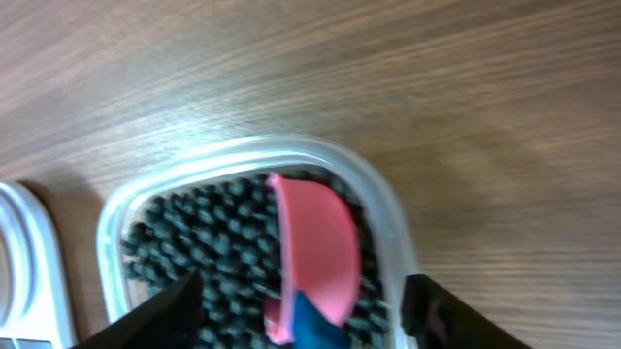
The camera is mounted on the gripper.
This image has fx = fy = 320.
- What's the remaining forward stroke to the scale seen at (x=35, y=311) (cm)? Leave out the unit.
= 14.0
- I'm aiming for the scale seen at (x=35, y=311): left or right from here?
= left
